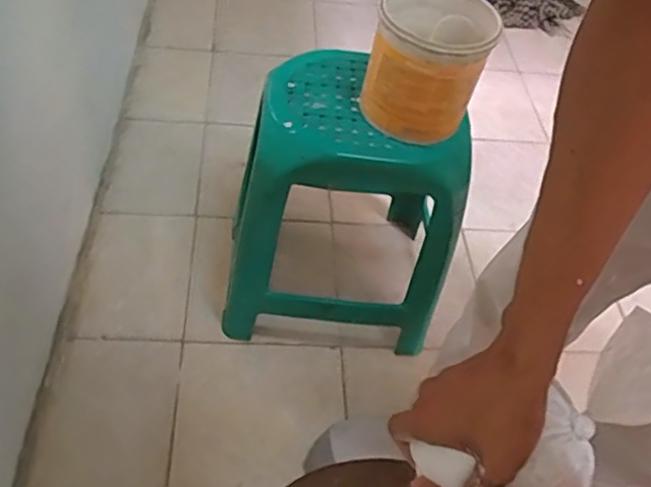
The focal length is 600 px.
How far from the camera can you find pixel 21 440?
1.009m

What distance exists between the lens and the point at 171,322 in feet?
3.900

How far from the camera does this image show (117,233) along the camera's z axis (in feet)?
4.225

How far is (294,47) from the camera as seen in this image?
185.8 centimetres

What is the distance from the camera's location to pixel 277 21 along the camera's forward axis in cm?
186.5

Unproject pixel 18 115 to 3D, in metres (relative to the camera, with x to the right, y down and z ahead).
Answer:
(-0.781, -0.326, 1.460)

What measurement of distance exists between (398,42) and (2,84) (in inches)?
41.13

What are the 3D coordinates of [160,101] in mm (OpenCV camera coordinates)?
(-449, -387, 1576)

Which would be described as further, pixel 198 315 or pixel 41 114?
pixel 41 114

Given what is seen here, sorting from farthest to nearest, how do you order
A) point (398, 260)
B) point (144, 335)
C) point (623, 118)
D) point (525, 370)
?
1. point (398, 260)
2. point (144, 335)
3. point (525, 370)
4. point (623, 118)

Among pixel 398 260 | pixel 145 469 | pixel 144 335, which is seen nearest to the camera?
pixel 145 469

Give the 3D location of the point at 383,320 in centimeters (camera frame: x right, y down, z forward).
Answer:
(10.2, 13.5, 108.5)

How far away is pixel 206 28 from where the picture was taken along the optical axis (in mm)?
1792

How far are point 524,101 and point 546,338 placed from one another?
62.12 inches

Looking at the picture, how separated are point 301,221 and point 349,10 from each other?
0.945 metres

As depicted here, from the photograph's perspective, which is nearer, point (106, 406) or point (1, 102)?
point (106, 406)

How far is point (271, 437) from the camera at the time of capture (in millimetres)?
1071

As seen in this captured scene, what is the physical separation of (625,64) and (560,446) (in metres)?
0.252

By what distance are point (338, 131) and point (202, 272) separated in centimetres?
54.0

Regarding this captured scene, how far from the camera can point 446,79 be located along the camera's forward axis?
754mm

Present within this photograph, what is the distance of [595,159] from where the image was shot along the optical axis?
0.362 meters

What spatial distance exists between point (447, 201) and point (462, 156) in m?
0.070
